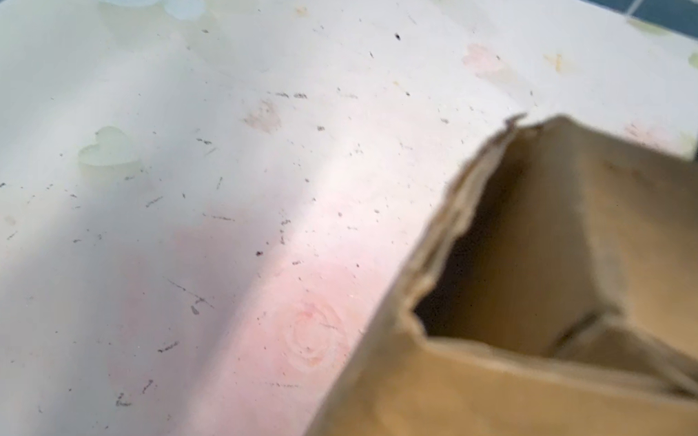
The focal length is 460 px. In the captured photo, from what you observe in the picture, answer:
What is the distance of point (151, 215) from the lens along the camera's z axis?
0.242 meters

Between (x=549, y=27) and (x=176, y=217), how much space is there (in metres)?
0.382

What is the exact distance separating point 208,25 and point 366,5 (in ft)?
0.471

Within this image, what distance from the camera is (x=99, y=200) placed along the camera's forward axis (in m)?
0.238

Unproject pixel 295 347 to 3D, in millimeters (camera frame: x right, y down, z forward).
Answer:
(-27, 59, 219)

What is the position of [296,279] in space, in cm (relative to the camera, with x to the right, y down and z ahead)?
(-2.9, 3.1, 24.3)

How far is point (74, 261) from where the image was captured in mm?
211

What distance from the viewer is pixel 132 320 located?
20.1 centimetres

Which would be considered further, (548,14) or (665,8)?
(665,8)

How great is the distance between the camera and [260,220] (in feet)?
0.856

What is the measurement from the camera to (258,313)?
0.224 metres

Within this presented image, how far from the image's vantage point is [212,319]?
214 millimetres

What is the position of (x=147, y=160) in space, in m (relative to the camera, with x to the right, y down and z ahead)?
(-0.122, -0.032, 0.266)

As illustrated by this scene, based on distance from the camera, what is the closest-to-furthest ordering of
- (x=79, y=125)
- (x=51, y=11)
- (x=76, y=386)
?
(x=76, y=386), (x=79, y=125), (x=51, y=11)

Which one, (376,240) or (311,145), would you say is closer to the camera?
(376,240)

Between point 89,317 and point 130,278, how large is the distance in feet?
0.090

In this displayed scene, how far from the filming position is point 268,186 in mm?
279

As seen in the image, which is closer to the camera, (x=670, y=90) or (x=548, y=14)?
(x=670, y=90)

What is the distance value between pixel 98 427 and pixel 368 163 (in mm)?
216

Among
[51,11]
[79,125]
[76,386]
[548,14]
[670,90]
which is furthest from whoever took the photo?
[548,14]

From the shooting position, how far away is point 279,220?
0.869 feet

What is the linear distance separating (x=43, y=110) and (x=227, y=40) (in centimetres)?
14.7

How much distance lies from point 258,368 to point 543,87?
0.323m
